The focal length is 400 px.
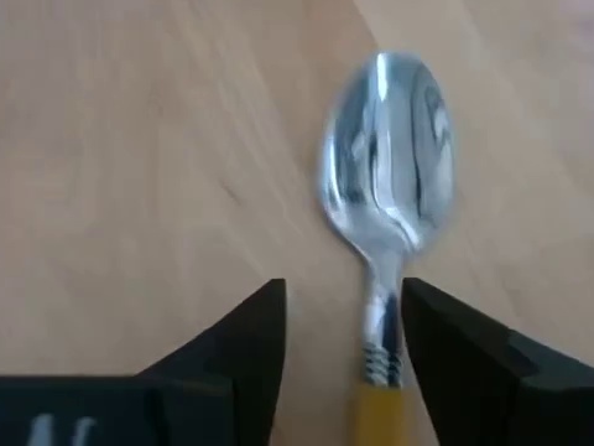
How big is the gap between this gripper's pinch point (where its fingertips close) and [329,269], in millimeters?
8

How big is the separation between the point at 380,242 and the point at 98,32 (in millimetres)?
116

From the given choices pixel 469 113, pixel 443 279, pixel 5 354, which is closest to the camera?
pixel 5 354

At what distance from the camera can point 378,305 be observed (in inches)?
4.22

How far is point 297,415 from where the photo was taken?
99 millimetres

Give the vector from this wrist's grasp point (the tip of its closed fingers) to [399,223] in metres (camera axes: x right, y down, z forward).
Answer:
(0.016, -0.019, 0.000)

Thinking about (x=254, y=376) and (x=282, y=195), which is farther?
(x=282, y=195)

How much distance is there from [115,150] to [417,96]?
0.295ft

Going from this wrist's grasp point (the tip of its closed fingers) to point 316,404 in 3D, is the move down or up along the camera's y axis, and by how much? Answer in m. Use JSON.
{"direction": "down", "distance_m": 0.026}

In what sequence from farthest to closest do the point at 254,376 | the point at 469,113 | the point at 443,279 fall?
the point at 469,113 > the point at 443,279 > the point at 254,376

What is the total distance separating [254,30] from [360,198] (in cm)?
7.9

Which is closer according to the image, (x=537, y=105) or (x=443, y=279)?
(x=443, y=279)

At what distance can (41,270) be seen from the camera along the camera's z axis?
0.341 feet

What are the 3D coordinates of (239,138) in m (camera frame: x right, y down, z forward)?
(-0.018, -0.027, 0.126)

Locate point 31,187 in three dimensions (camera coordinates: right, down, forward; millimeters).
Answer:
(-74, -10, 112)

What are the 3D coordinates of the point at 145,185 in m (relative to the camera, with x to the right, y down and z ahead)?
(-0.044, -0.011, 0.117)

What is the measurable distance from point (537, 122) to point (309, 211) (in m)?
0.095

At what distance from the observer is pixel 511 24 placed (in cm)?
16.3

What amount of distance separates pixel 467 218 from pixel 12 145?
13.8 cm

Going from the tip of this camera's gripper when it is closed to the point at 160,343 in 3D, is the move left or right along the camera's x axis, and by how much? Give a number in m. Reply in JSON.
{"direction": "left", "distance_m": 0.047}

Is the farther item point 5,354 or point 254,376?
point 5,354

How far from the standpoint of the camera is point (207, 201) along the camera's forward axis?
11.7 centimetres

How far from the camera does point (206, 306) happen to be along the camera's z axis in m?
0.106

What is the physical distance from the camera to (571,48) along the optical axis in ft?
0.534

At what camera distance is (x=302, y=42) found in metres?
0.145

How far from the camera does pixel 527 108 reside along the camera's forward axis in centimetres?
14.7
